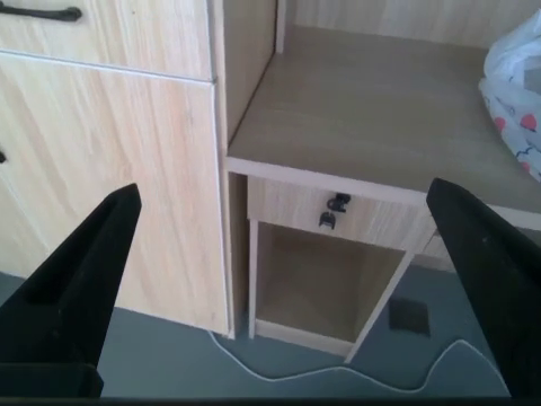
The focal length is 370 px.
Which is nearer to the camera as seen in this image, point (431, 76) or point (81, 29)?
point (81, 29)

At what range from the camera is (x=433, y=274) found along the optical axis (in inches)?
44.75

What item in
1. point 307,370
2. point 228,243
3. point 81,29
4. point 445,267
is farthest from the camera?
point 445,267

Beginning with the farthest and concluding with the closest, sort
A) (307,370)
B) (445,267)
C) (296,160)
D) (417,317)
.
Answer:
(445,267), (417,317), (307,370), (296,160)

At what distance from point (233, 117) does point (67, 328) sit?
46.2cm

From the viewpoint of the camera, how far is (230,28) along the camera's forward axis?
1.386ft

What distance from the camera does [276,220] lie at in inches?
23.38

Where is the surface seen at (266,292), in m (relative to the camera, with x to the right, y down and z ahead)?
(-0.010, 0.236, 0.963)

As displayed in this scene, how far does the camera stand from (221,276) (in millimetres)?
731

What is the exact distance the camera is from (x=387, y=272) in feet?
2.34

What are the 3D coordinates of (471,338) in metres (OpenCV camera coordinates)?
(0.544, 0.369, 1.026)

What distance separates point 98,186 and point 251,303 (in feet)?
1.41

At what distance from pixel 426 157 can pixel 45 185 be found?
0.63 metres

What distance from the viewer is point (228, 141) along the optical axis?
0.51m

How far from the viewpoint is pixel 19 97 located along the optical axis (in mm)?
507

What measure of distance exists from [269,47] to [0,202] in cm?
61.3

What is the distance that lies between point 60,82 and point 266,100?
0.30 metres

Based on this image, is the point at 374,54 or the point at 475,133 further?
the point at 374,54

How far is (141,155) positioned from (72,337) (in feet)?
1.60

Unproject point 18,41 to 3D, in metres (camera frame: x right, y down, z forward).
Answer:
(-0.311, -0.200, 0.443)

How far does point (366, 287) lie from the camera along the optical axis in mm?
861

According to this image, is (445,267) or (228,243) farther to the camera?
(445,267)

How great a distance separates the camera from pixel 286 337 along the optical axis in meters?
0.97
